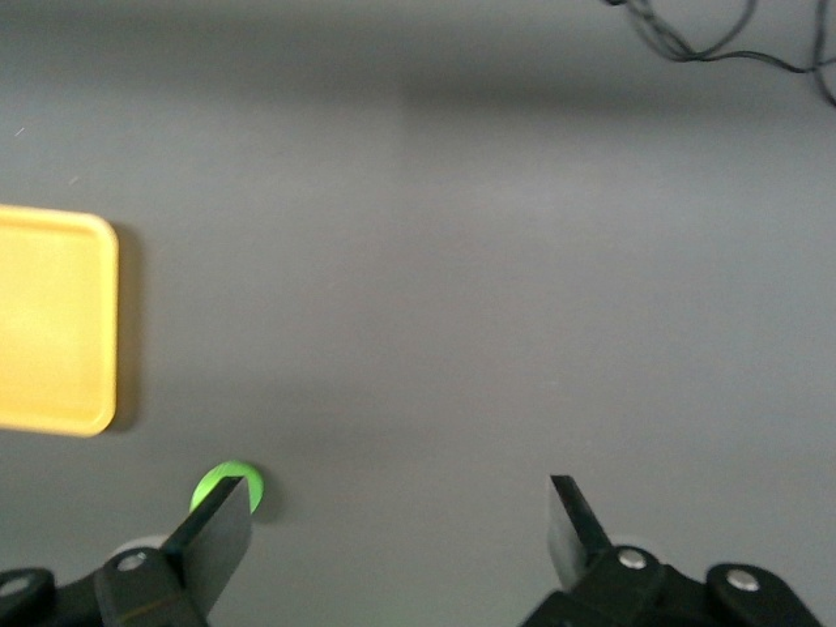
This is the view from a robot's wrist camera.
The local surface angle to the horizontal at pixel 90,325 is 0 degrees.
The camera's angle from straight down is 8 degrees.
